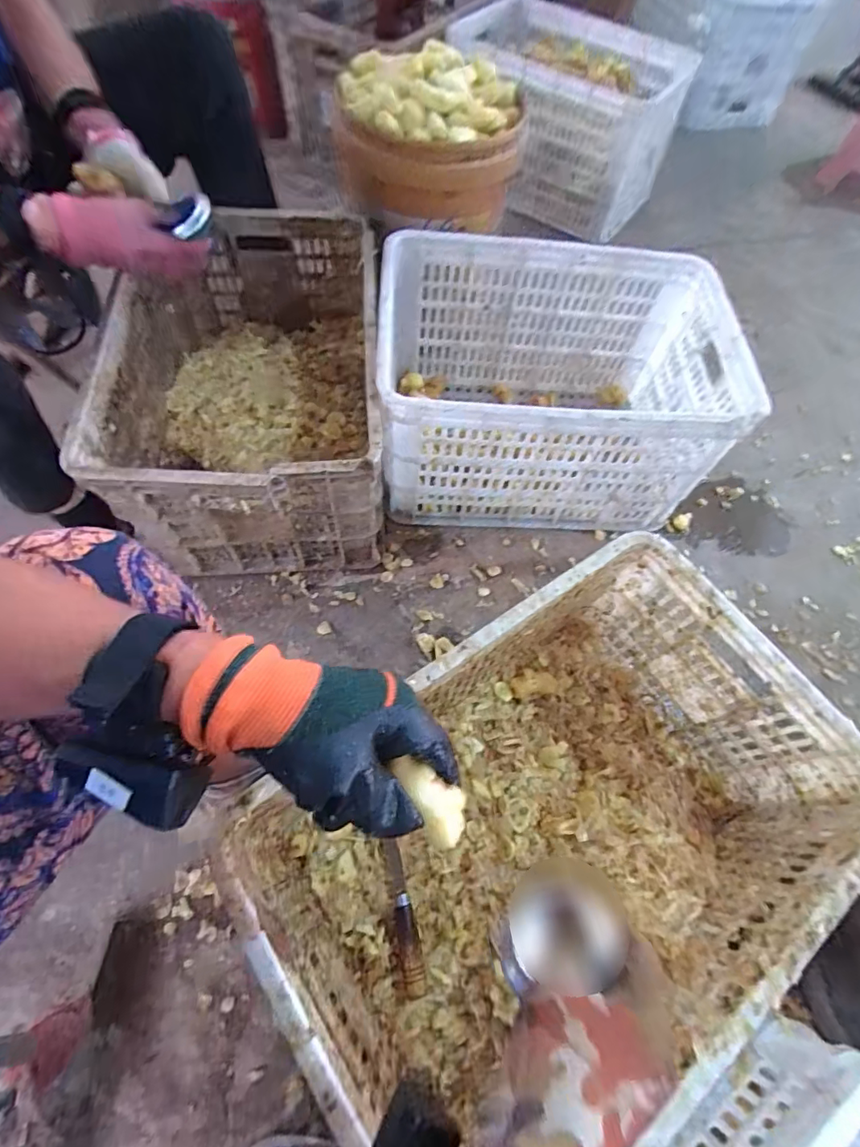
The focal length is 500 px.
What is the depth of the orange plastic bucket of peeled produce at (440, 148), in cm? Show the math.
Endpoints: (429, 39), (428, 227)
True span ≈ 31.0 cm
Apparent span = √((429 − 428)² + (227 − 39)²) = 188 px
Depth = focal length × true span / apparent span = 500 × 31.0 / 188 = 82.4 cm
